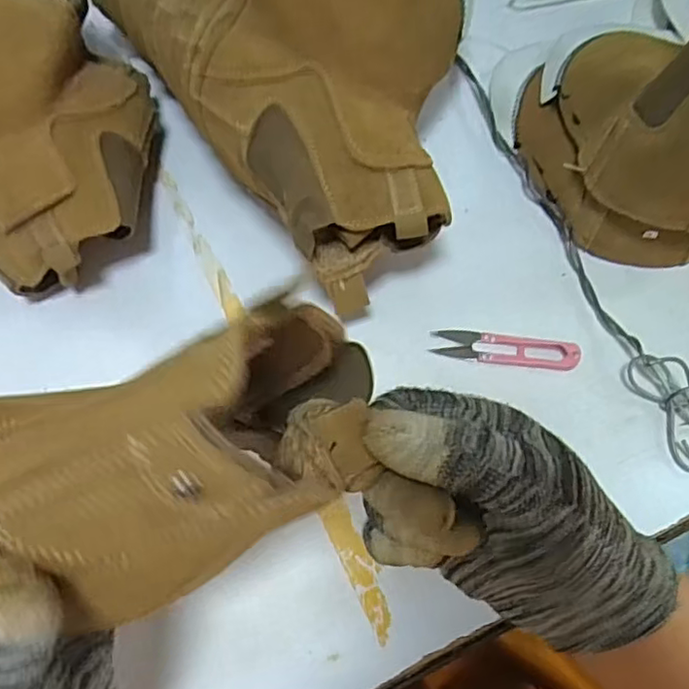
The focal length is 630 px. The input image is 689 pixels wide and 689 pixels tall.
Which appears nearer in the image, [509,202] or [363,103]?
[363,103]

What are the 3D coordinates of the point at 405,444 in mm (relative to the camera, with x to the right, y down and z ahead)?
(21, 34, 206)

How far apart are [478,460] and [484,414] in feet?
0.14

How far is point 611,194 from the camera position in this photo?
429 mm

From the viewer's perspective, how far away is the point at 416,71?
0.46 meters

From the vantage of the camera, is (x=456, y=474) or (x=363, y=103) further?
(x=363, y=103)

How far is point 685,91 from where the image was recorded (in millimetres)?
370

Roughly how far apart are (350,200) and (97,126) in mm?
208

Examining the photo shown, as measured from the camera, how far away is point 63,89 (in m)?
0.49

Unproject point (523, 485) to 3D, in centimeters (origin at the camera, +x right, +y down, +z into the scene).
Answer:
(6.1, 4.8, 20.3)

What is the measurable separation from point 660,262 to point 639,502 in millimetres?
184

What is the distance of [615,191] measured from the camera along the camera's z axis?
16.79 inches

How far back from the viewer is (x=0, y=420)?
21.0 centimetres

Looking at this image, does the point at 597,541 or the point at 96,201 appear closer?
the point at 597,541

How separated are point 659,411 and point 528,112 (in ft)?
0.87

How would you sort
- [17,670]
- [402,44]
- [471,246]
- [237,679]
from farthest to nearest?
[471,246] > [402,44] > [237,679] > [17,670]

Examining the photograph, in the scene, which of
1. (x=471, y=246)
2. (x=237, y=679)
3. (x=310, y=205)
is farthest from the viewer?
(x=471, y=246)

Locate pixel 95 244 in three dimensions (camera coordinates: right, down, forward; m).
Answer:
(-0.181, -0.069, 0.503)

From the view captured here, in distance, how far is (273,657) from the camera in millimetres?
350

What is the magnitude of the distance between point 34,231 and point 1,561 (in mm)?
324

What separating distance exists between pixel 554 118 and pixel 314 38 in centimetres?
20.3

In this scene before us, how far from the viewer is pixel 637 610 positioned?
0.713 ft

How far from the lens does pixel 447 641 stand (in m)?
0.34
